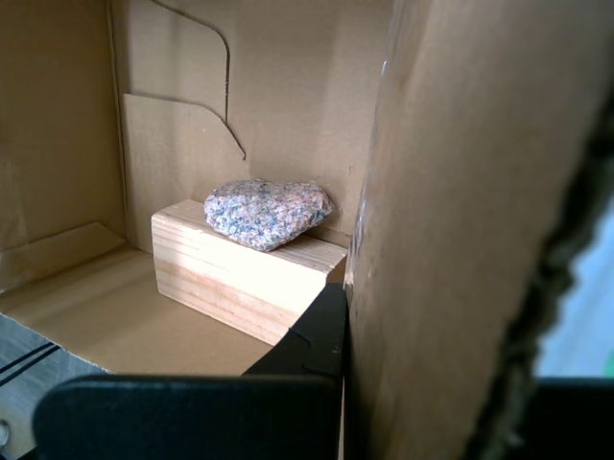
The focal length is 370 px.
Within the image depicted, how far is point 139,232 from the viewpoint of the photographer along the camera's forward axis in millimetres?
317

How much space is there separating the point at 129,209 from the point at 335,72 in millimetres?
211

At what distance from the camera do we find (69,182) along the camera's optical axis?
0.872 ft

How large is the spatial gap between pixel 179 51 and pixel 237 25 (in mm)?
49

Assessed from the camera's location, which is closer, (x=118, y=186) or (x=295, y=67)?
(x=295, y=67)

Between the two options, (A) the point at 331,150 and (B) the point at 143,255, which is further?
(B) the point at 143,255

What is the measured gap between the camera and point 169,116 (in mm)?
264

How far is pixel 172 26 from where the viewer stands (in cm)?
24.1

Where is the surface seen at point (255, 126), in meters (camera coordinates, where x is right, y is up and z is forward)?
(-0.037, 0.067, 0.240)

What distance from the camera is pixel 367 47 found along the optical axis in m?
0.198

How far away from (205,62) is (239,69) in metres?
0.025

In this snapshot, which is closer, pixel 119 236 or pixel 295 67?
pixel 295 67

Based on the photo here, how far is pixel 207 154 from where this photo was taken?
0.262 meters

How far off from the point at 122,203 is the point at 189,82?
125mm

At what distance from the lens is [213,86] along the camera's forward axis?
244 millimetres

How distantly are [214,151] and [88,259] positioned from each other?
0.145m

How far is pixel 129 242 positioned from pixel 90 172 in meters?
0.075

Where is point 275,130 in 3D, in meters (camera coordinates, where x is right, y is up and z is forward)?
(-0.024, 0.063, 0.234)

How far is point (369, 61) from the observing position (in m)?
0.200

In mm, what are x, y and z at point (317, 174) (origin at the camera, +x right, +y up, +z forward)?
(2, 35, 231)

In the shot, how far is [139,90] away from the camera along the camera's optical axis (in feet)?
0.884
